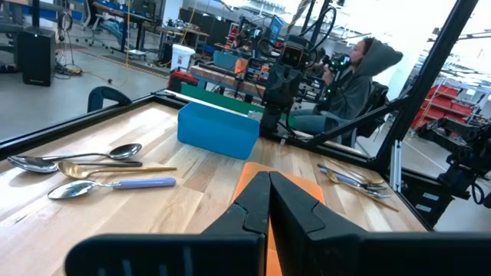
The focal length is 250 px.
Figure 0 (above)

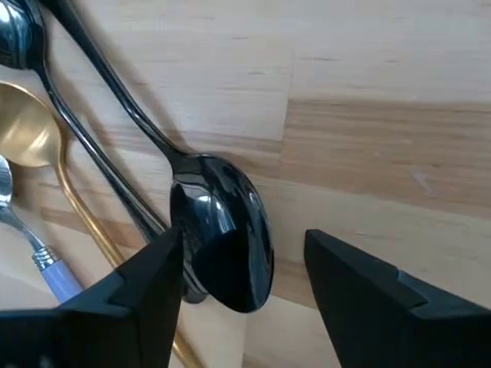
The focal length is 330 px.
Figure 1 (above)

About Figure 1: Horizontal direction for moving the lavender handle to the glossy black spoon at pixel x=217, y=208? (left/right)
Right

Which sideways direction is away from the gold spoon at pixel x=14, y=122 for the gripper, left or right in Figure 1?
Right

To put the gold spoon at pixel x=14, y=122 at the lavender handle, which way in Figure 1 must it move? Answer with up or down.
Down

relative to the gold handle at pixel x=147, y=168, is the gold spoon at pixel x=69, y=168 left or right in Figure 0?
Left

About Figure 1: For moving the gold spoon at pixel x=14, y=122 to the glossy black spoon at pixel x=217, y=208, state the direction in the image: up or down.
Down

